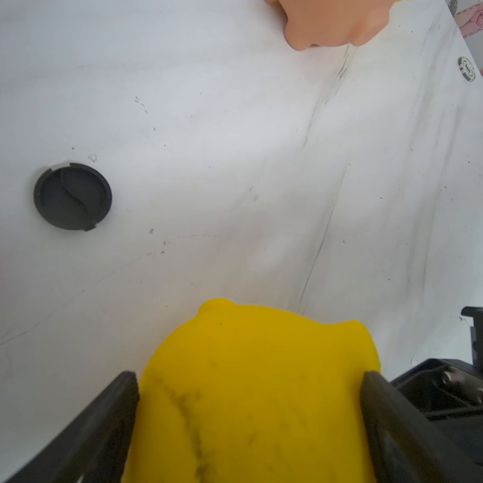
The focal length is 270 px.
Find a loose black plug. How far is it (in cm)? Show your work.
Location: (73, 197)
Endpoints: (72, 163), (72, 230)
Span in the image = 230 - 163 = 67 px
Real span ≈ 3.5 cm
Depth = focal length * real span / span in the image = 270 * 3.5 / 67 = 14.1 cm
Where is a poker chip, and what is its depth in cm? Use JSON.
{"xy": [467, 68], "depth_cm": 43.8}
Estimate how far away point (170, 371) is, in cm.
8.7
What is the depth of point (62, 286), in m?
0.141
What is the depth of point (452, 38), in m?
0.438
